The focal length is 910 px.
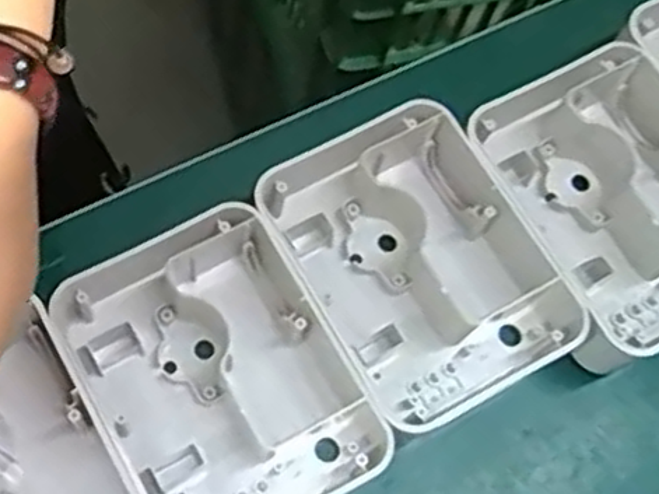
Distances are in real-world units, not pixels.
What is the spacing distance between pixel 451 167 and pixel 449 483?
140mm

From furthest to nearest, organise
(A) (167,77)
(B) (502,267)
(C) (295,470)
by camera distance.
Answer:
(A) (167,77) → (B) (502,267) → (C) (295,470)

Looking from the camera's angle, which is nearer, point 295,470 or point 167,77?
point 295,470

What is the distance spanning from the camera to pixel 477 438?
0.411 m

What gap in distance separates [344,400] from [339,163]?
110mm

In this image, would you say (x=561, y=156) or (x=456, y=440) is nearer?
(x=456, y=440)

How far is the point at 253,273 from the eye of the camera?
0.409 metres

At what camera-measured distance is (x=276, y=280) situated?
40.6cm

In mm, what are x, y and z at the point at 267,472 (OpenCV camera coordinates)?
(-26, 94, 382)

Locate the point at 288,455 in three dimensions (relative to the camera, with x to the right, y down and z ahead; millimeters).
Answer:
(-17, 88, 386)

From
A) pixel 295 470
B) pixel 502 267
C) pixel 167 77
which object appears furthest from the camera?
pixel 167 77

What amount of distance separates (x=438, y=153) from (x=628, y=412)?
0.465 feet

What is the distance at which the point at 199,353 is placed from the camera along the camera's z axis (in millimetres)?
401

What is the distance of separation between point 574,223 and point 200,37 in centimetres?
90.6

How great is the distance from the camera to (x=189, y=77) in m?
1.265

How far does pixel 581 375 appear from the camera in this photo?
42.4cm

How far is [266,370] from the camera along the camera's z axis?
0.397 meters

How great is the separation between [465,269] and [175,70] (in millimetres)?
917

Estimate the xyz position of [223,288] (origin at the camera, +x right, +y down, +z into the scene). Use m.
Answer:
(-0.048, 0.019, 0.408)

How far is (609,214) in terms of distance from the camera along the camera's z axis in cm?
42.8

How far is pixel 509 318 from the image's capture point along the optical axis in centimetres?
41.7

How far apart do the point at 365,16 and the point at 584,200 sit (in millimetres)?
256

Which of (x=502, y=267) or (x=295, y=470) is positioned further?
(x=502, y=267)
